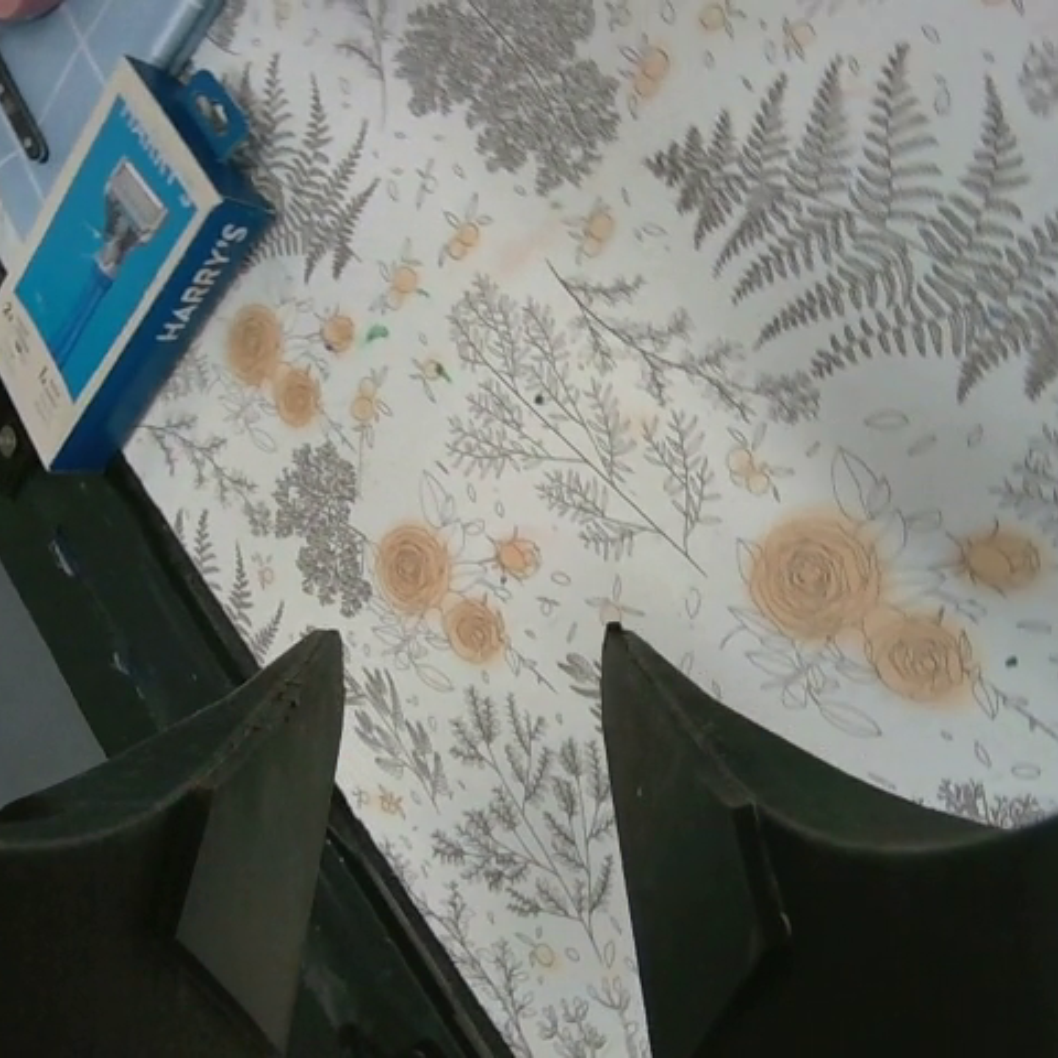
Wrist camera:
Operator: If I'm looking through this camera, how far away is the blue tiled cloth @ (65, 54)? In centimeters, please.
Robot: 50.7 cm
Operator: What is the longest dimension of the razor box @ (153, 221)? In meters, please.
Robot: 0.215 m
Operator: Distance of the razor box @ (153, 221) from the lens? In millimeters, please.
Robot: 423 mm
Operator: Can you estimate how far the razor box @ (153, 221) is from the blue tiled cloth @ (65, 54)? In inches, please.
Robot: 7.0 in
